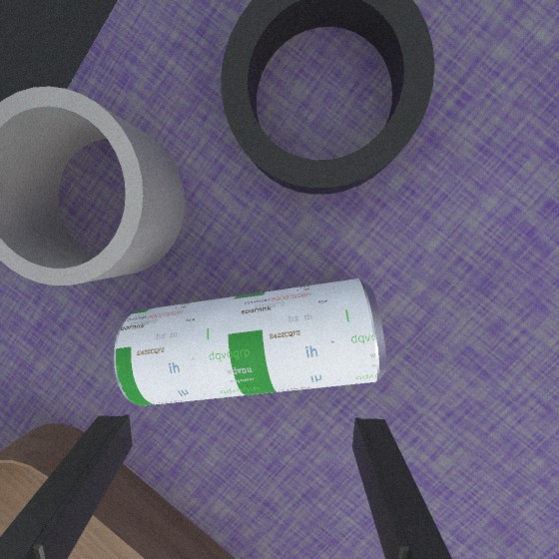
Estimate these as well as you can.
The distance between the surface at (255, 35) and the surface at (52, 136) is 122 mm.
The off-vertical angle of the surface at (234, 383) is 63 deg.
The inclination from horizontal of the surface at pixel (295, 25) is 90 deg.
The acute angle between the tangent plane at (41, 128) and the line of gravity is 0 deg.
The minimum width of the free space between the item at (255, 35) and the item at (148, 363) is 48 mm.
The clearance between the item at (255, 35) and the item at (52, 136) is 42 mm.
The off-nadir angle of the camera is 10 deg.
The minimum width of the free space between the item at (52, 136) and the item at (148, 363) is 23 mm.
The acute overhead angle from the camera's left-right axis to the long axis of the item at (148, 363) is 9 deg.
